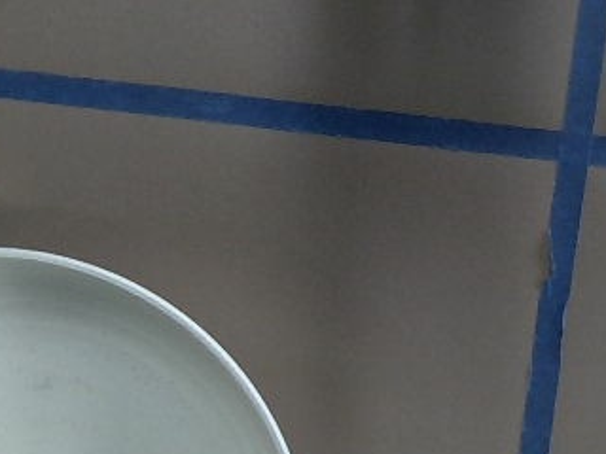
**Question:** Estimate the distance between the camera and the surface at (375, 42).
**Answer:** 295mm

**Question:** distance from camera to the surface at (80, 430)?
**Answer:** 311mm

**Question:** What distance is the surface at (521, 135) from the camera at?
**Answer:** 287mm

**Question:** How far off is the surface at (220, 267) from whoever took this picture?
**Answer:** 307mm

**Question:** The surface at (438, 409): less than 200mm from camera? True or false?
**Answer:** false

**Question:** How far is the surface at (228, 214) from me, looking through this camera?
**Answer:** 306mm

